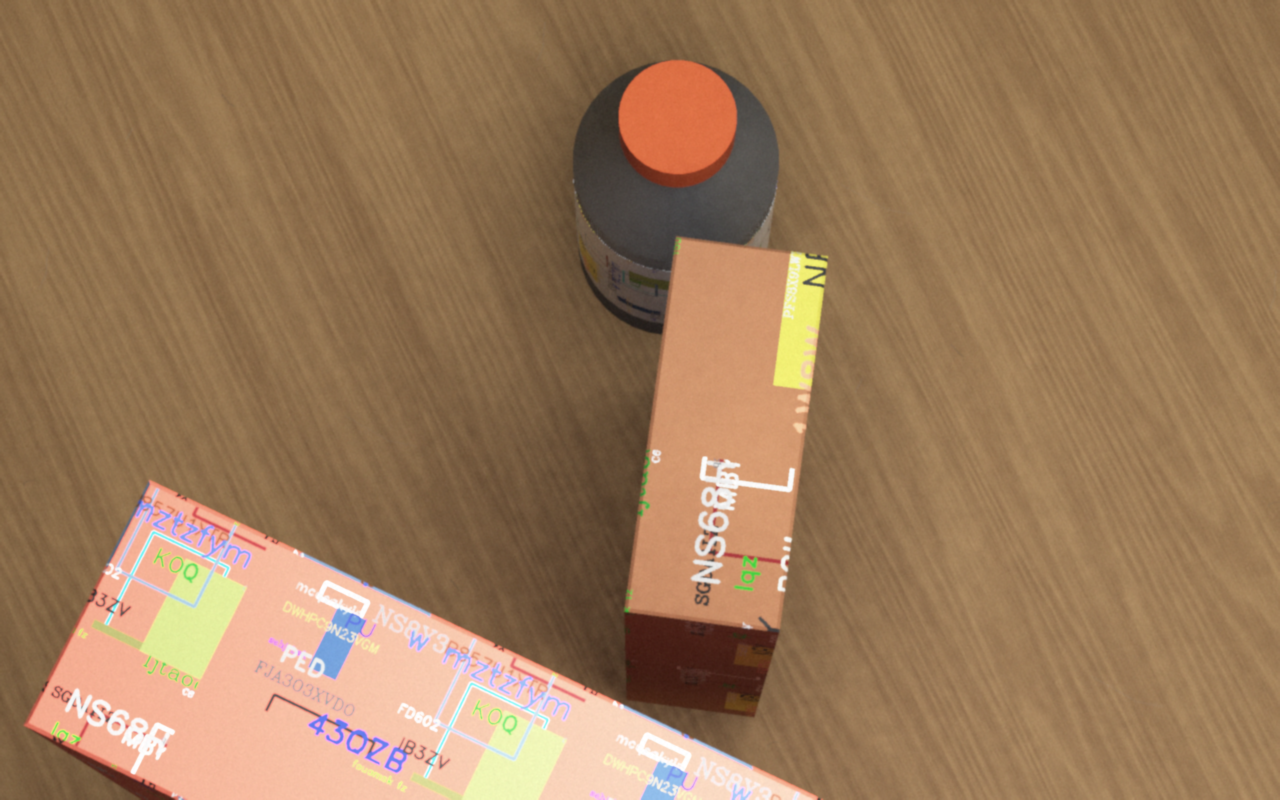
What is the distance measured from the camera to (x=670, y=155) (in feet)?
2.857

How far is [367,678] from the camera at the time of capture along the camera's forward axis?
0.656m

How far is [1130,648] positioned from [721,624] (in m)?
0.214

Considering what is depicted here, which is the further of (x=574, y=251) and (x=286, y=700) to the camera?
(x=574, y=251)

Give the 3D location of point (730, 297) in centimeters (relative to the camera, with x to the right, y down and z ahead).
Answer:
(2.1, -2.4, 81.5)

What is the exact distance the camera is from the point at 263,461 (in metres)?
0.987

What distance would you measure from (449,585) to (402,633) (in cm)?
32.3

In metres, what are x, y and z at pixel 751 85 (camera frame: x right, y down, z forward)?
(0.033, -0.092, 1.010)

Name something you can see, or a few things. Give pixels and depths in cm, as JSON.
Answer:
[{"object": "box", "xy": [721, 475], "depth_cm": 80.7}]

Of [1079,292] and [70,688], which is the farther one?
[1079,292]

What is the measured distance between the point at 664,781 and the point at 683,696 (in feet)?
0.967

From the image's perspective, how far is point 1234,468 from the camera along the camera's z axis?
3.238 feet

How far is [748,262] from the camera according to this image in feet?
2.680

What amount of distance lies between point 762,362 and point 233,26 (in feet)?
0.886

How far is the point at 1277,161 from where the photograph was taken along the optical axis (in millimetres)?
1005

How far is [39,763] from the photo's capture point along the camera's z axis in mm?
970

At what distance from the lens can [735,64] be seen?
3.318ft

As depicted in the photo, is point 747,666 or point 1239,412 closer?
point 747,666
